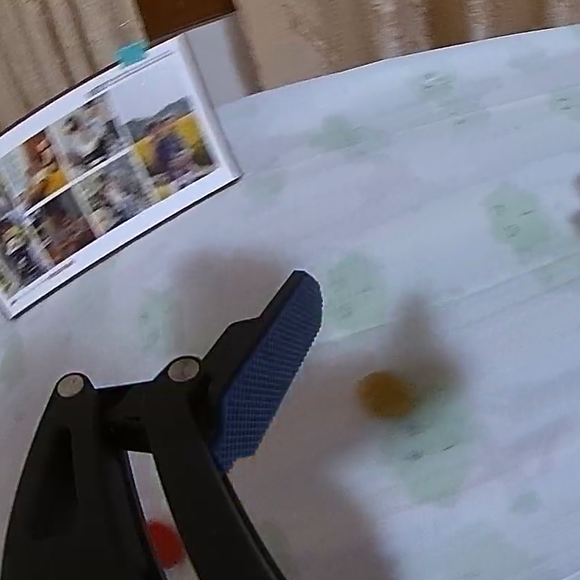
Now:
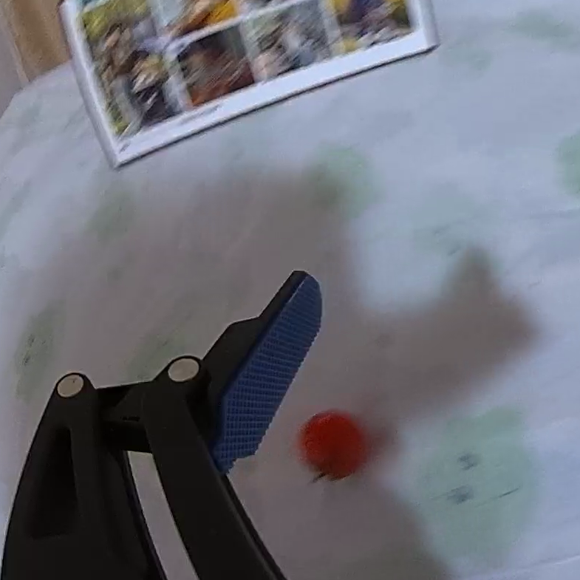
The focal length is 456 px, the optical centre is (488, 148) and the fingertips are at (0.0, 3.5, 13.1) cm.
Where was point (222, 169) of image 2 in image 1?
[80, 317]
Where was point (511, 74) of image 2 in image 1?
[299, 197]
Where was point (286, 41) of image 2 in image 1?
[111, 197]
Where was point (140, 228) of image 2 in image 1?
[32, 373]
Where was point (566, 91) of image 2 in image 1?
[345, 209]
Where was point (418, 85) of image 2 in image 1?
[220, 222]
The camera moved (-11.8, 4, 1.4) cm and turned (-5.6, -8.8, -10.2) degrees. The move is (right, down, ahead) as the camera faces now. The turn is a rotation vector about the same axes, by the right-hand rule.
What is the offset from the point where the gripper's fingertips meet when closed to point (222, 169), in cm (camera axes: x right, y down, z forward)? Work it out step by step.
In image 1: (80, 317)
Lens distortion: too large to triangulate
Depth ≈ 27.6 cm
Right of the camera ≈ -18.4 cm
Down from the camera ≈ 1.5 cm
From the fingertips = (right, down, depth) − fingertips = (-18.4, 1.5, 27.6) − (0.0, 3.5, 13.1) = (-18.4, -2.0, 14.5) cm
Would closing now pinch that exact spot? no
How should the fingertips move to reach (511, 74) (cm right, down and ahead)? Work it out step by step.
In image 1: (299, 197)
Lens distortion: too large to triangulate
Depth ≈ 35.3 cm
Right of the camera = (x − centre x) × depth / focal length = (511 − 488) × 35.3 / 456 = 1.8 cm
Down from the camera = (y − centre y) × depth / focal length = (74 − 148) × 35.3 / 456 = -5.7 cm
From the fingertips = (right, down, depth) − fingertips = (1.8, -5.7, 35.3) − (0.0, 3.5, 13.1) = (1.8, -9.2, 22.2) cm
Would closing now pinch that exact spot? no
